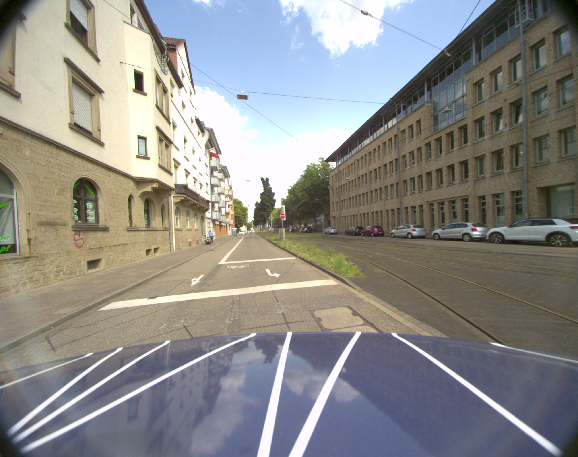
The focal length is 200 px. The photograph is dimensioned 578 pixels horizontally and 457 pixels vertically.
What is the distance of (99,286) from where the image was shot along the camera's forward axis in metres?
6.63

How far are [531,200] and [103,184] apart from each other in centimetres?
2613

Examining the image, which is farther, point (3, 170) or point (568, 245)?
point (568, 245)

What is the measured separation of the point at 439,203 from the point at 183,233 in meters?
26.4

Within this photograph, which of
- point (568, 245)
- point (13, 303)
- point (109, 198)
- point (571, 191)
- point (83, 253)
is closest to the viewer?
point (13, 303)

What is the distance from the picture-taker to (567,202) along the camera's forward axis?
13.7 metres

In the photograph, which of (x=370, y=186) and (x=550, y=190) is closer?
(x=550, y=190)

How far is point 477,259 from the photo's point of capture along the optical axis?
8325 millimetres

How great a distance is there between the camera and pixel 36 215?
598 cm

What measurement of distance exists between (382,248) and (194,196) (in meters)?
17.4

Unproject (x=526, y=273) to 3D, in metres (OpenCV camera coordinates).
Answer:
(6.93, 1.26, 5.96)

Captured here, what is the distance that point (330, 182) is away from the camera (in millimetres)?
50527

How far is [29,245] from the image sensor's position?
576 cm

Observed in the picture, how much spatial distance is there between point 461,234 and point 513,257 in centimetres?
763

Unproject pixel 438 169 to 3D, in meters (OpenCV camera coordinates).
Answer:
(15.97, -6.56, 21.88)

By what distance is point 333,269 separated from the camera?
263 inches

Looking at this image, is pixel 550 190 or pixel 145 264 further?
pixel 550 190

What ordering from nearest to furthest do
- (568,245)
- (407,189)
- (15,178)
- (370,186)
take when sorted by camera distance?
(15,178) → (568,245) → (407,189) → (370,186)

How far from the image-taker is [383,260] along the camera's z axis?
893cm

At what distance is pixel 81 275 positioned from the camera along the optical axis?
742 centimetres

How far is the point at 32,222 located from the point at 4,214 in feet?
1.69

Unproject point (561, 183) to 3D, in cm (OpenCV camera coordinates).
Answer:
(1762, -310, 1319)

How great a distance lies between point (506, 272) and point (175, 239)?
755 inches
